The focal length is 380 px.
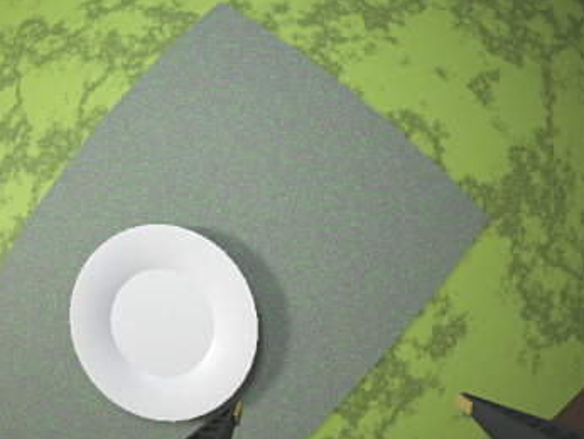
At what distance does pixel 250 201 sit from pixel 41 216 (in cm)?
20.0

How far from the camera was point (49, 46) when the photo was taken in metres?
0.322

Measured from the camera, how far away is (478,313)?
0.309 meters

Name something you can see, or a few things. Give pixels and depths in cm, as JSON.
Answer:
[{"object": "plate", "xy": [164, 323], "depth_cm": 29.2}]

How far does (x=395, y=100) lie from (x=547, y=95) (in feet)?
0.616

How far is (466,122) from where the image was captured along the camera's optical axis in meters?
0.327

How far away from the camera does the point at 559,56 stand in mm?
344

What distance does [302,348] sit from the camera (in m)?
0.298

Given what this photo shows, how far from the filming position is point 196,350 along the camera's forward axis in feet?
0.952

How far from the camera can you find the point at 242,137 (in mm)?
314

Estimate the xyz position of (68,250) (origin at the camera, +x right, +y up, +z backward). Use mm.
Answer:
(-201, -23, -298)

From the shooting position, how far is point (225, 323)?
0.948 ft

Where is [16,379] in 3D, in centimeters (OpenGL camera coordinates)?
(-27.7, -15.0, -28.2)
